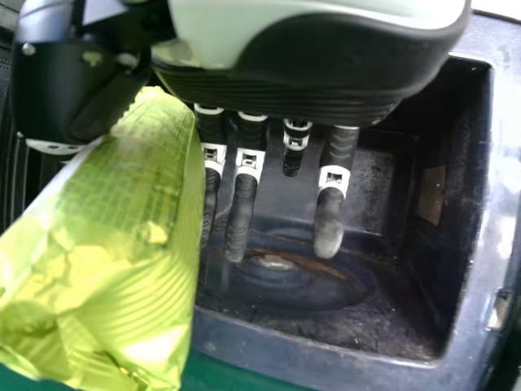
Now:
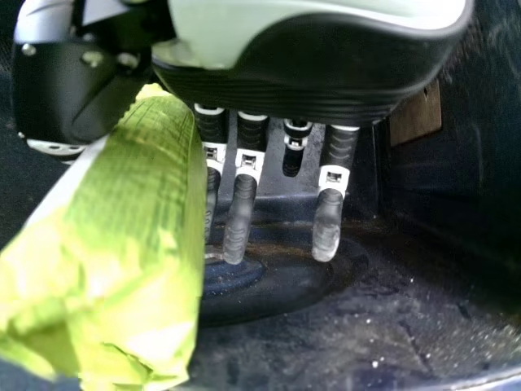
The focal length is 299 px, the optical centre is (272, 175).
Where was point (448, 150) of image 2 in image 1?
[436, 241]
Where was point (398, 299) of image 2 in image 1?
[380, 318]
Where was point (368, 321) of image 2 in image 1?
[360, 324]
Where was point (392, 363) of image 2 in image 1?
[363, 342]
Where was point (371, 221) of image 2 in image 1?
[391, 260]
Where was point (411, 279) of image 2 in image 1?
[393, 309]
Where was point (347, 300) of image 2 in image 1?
[354, 312]
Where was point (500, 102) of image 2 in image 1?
[457, 236]
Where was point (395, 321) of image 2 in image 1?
[373, 327]
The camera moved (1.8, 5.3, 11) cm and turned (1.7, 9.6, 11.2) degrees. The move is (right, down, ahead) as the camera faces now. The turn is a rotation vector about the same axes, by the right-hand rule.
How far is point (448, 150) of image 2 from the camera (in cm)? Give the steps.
Match in image 1: (436, 241)
Lens distortion: too large to triangulate
Depth by eye ≈ 14.0 cm
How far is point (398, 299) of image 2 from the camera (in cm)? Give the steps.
Match in image 1: (380, 318)
Lens distortion: too large to triangulate
Depth by eye ≈ 10.8 cm
